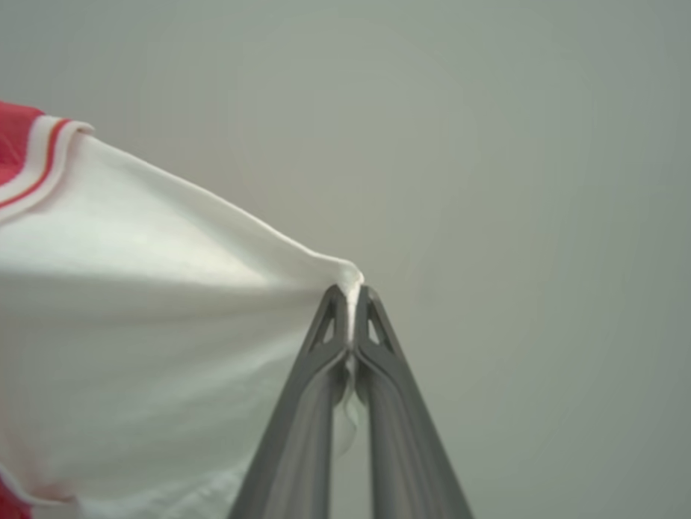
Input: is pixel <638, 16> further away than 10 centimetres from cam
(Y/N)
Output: Y
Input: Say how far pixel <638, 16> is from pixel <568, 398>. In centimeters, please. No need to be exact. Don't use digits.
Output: Thirty-one centimetres
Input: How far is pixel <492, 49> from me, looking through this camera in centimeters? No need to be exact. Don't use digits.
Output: Twenty-seven centimetres
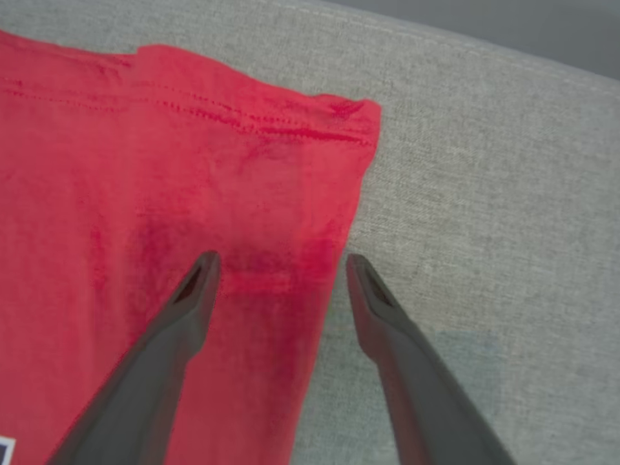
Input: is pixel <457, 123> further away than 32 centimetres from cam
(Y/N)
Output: N
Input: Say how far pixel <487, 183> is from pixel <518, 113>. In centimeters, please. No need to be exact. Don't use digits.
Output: Three centimetres
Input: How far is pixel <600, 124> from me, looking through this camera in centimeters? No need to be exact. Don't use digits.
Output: Fourteen centimetres
